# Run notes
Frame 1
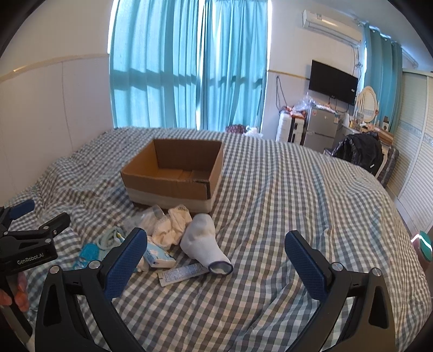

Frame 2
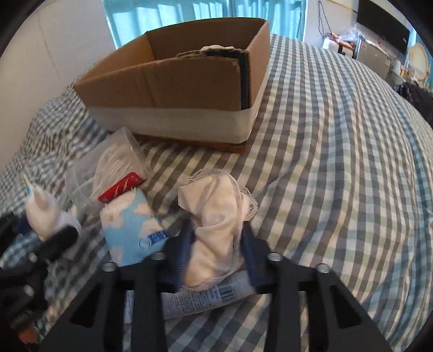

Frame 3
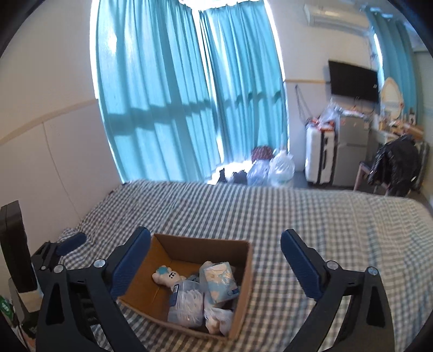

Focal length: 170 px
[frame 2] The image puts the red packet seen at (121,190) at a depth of 13.8 cm.
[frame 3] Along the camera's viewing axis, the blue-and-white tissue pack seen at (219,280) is 27.8 cm out.
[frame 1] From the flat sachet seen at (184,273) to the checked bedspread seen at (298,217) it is 27.8 cm.
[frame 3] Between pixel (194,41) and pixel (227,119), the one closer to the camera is pixel (194,41).
